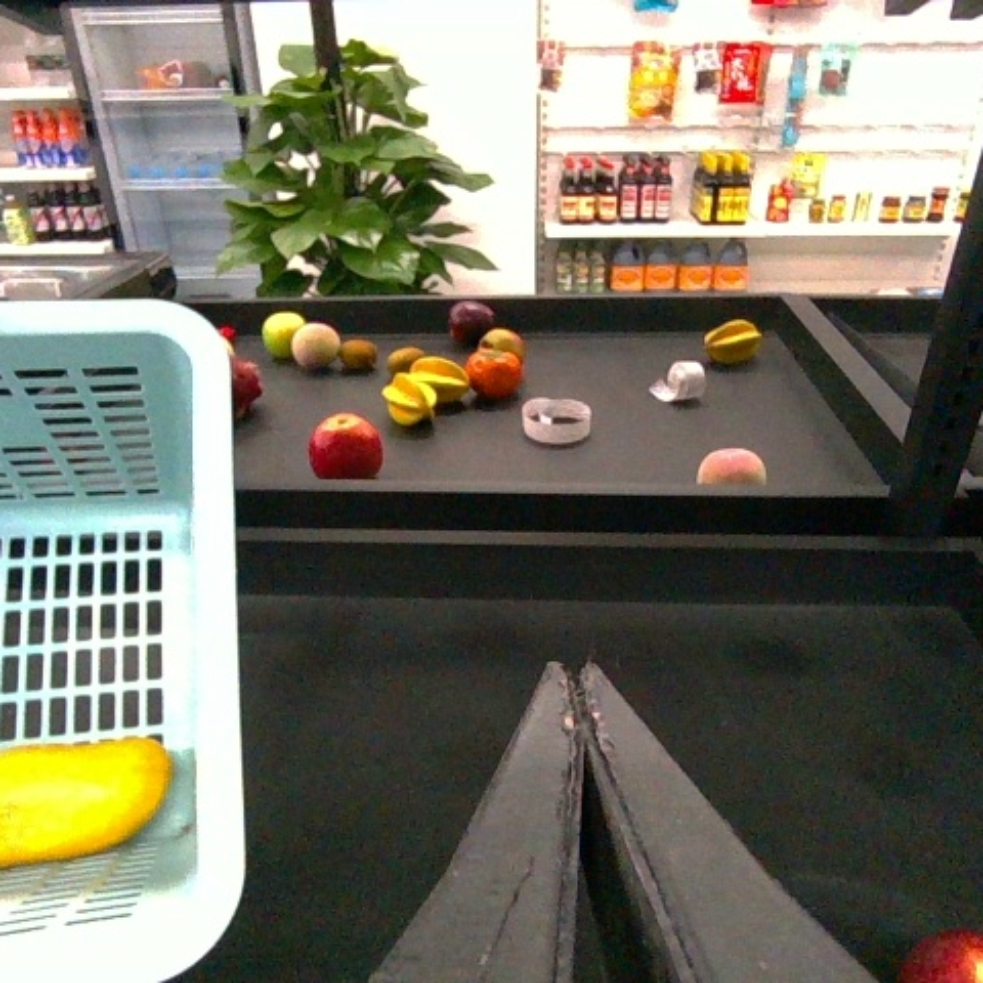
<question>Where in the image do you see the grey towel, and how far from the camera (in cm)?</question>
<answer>not visible</answer>
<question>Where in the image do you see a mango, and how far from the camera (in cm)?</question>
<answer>(46,801), 41.9 centimeters</answer>
